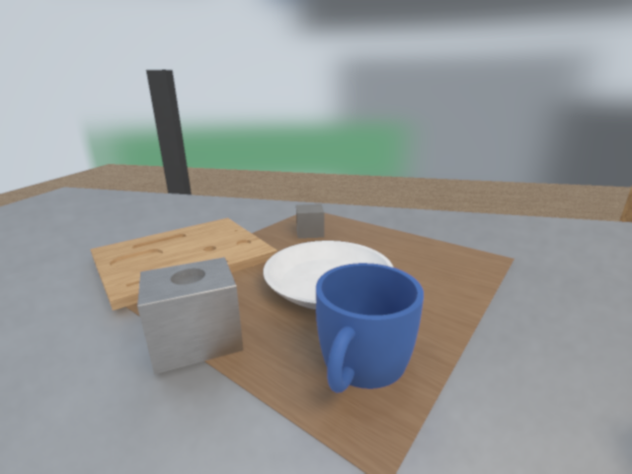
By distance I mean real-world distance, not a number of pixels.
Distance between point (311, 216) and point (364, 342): 30.7 cm
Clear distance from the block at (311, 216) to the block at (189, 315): 20.6 cm
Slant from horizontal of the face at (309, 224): 90 deg
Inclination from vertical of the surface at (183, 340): 0 deg
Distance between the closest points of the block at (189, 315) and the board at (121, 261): 6.6 cm
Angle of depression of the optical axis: 23 deg
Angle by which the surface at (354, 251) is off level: 50 deg
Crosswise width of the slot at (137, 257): 3.3 cm
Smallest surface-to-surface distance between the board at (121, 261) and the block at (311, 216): 5.9 cm
